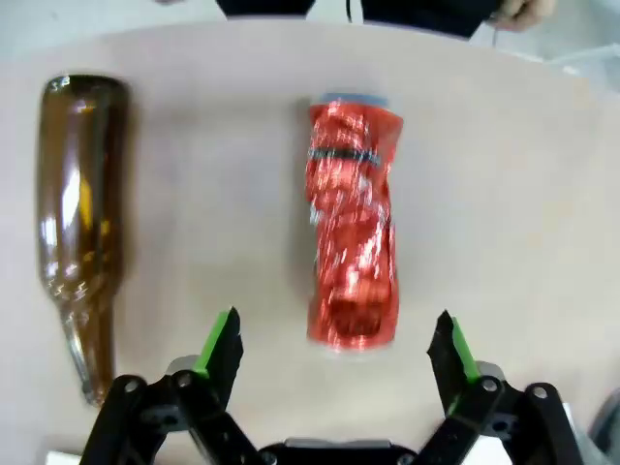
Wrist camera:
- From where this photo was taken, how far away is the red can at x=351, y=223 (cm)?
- That's 17.1 centimeters.
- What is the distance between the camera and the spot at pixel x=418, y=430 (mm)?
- Roughly 249 millimeters.
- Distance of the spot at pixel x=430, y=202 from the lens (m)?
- The spot at pixel x=430, y=202 sits about 0.215 meters away.
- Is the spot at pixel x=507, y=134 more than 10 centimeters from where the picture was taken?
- yes
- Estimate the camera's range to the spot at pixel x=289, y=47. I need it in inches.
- The spot at pixel x=289, y=47 sits about 7.4 inches away.
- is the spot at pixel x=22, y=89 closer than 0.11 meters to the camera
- no
